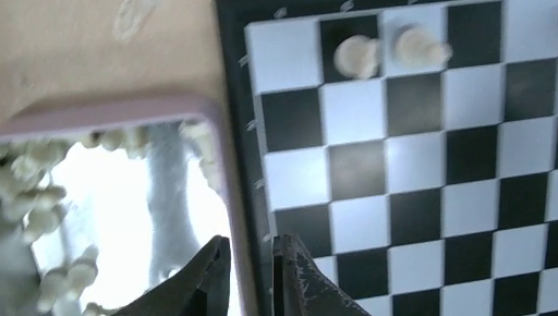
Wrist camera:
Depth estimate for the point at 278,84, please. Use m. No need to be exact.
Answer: 0.23 meters
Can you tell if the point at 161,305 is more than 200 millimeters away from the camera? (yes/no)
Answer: no
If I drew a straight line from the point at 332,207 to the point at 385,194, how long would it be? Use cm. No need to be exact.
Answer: 3 centimeters
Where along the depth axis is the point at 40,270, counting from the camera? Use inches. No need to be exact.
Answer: 10 inches
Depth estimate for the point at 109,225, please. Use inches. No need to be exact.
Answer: 10 inches
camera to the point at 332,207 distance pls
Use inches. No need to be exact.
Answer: 10 inches
